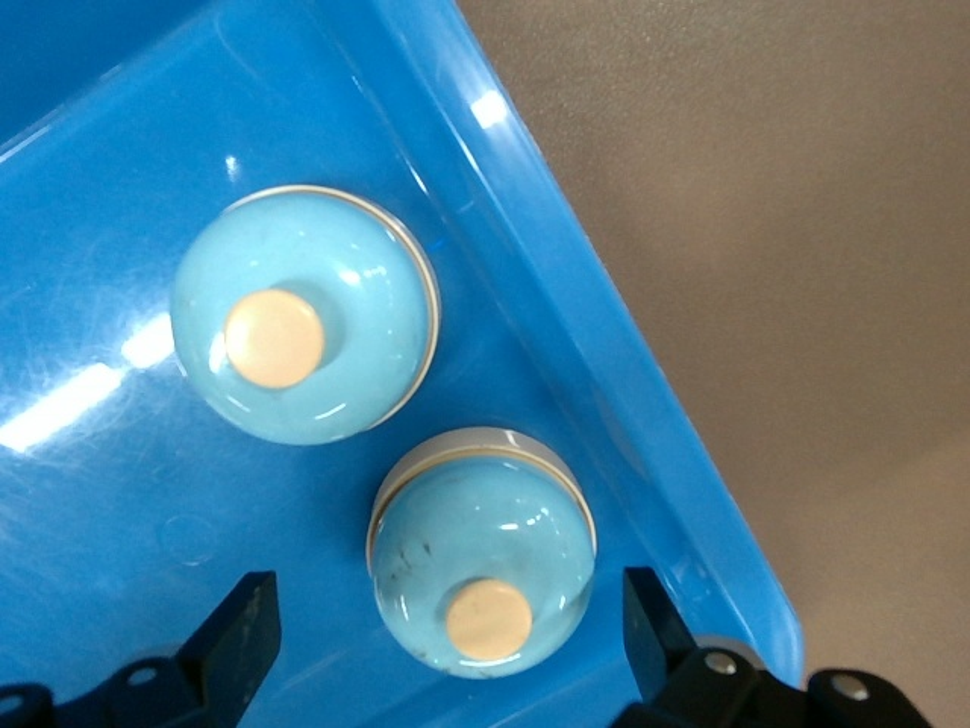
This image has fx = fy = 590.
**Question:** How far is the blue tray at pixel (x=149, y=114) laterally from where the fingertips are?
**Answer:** 7.3 cm to the left.

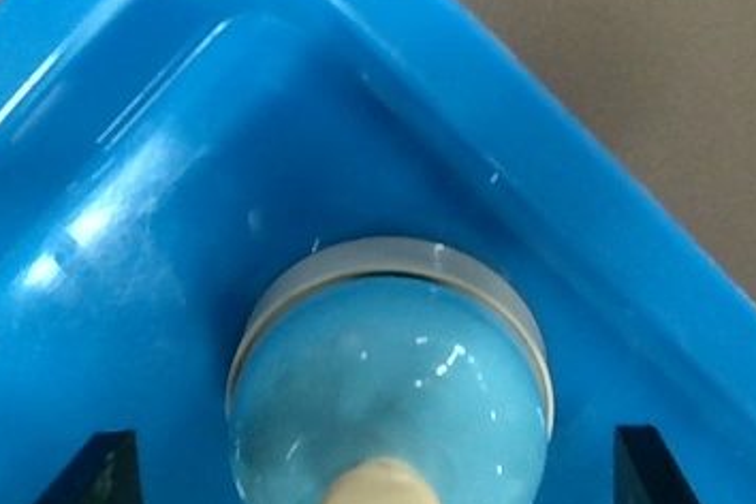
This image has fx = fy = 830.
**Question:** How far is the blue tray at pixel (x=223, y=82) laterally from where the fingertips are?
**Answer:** 2.8 cm to the left.

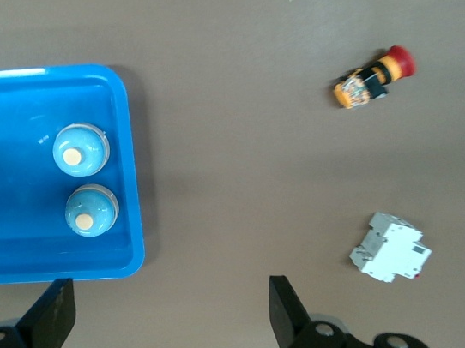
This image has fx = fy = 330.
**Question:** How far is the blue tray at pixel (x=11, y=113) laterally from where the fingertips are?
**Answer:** 20.3 cm to the left.

